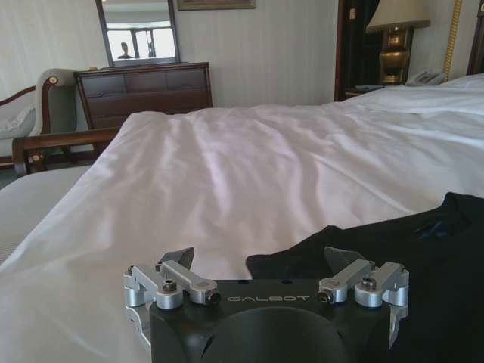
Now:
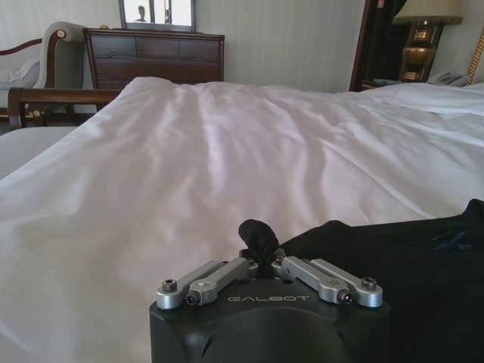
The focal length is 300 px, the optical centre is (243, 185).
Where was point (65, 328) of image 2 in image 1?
[125, 337]
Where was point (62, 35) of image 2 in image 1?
[54, 81]
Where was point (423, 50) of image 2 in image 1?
[398, 54]
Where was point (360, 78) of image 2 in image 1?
[343, 86]
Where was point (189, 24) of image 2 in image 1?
[173, 55]
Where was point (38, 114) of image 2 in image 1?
[37, 158]
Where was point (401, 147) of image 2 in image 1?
[385, 152]
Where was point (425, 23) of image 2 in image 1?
[396, 29]
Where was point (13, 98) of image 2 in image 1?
[17, 148]
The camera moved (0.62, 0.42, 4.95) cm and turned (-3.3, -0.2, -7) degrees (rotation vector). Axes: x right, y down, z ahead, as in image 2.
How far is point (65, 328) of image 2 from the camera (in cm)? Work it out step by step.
Match in image 1: (125, 337)
Lens distortion: small
With the camera's turn undone = (125, 337) rotated by (3.3, 0.2, 7) degrees = (113, 301)
Parallax in x = 113 - 65 = 48 px
Pixels from centre = 113 - 243 = -130 px
Depth = (focal length * move right - pixels from centre * move ahead) / parallax = (300 * 0.62 - (-130) * 4.95) / 48 = (186 - (-643.5)) / 48 = 829.5 / 48 = 17.3 cm
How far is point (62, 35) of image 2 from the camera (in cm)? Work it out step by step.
Match in image 1: (54, 81)
Lens distortion: small
With the camera's turn undone = (54, 81) rotated by (3.3, 0.2, 7) degrees = (66, 39)
Parallax in x = 66 - 62 = 4 px, too small to triangulate
Depth by eye ~ 215.8 cm
